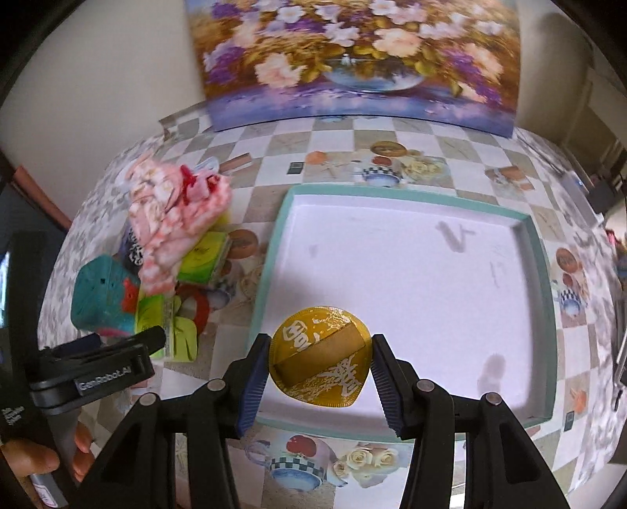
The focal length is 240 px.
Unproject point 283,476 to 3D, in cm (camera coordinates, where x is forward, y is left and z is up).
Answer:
(16.1, 3.1, -18.2)

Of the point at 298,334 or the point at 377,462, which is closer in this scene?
the point at 298,334

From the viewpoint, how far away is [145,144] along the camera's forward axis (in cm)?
46.3

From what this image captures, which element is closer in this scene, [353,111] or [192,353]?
[192,353]

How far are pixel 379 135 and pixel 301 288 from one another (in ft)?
0.879

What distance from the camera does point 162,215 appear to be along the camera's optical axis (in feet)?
0.650

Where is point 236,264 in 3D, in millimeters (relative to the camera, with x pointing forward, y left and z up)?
(256, 89, 12)

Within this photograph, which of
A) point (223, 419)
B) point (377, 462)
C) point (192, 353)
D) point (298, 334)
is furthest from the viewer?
point (192, 353)

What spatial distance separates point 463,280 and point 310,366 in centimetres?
18.8

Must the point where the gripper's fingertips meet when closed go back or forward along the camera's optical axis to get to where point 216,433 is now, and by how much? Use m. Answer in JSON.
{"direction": "back", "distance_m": 0.077}

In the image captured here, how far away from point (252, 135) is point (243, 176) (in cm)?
11.4

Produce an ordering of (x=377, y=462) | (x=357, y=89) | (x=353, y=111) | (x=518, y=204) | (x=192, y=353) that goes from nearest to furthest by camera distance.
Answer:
(x=377, y=462) → (x=192, y=353) → (x=518, y=204) → (x=357, y=89) → (x=353, y=111)

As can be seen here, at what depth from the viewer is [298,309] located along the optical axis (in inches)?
8.77

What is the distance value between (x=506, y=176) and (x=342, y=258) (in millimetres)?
296

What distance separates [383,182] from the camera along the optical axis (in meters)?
0.276

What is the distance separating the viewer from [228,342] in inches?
8.72

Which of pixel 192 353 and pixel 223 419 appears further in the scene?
pixel 192 353

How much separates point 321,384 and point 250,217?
0.231 m

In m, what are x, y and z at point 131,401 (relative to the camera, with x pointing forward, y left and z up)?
(0.201, 0.230, -0.155)

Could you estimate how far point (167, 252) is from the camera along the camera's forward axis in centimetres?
21.3

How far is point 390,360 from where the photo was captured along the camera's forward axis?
0.091 metres

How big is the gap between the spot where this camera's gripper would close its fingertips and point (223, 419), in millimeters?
74

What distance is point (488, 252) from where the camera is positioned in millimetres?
218

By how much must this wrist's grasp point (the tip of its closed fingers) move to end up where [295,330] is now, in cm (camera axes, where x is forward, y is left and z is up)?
(-1.6, 1.2, 1.1)

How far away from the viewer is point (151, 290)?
0.703 ft

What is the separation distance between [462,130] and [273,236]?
0.379 metres

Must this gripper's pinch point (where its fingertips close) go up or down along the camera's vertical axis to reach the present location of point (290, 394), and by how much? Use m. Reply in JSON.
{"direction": "down", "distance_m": 0.021}
